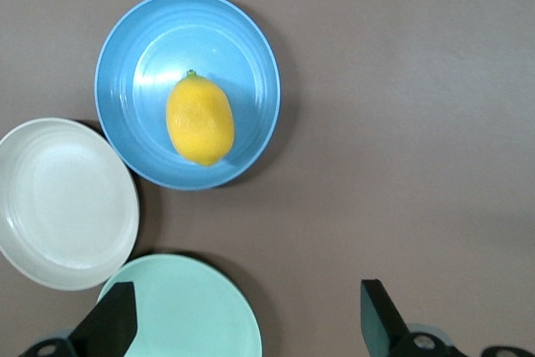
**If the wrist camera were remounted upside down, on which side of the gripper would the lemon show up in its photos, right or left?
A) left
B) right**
B

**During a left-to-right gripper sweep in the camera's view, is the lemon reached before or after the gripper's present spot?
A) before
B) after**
A

